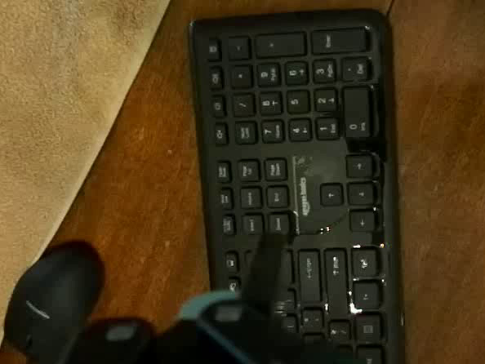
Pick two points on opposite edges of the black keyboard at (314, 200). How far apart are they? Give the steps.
Actual span ≈ 13.6 cm
Edges: (204, 207), (396, 196)
Span in pixels = √((396 - 204)² + (207 - 196)²) = 192 px
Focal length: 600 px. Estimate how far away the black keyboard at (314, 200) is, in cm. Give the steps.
Depth = focal length · actual span / span in pixels = 600 · 13.6 / 192 = 42.5 cm
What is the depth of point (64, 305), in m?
0.456
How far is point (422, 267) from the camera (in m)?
0.421
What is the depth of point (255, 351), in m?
0.102
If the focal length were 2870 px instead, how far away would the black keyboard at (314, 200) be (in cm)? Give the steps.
Depth = focal length · actual span / span in pixels = 2870 · 13.6 / 192 = 203.3 cm
